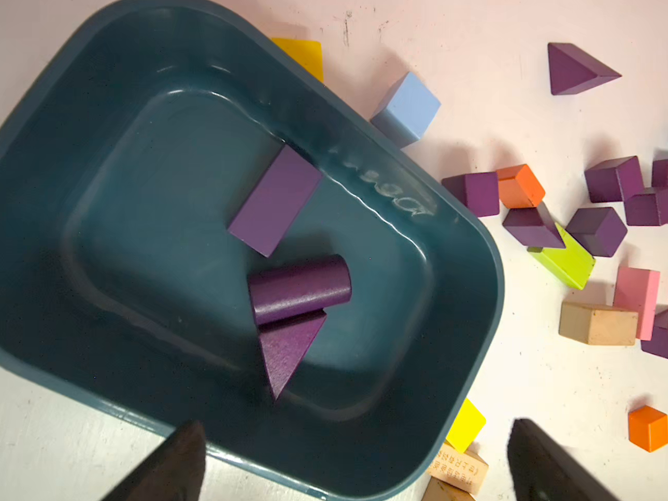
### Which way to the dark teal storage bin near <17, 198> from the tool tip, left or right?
I'd say left.

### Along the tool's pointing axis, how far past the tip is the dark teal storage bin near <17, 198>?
That'd be 7.6 cm.

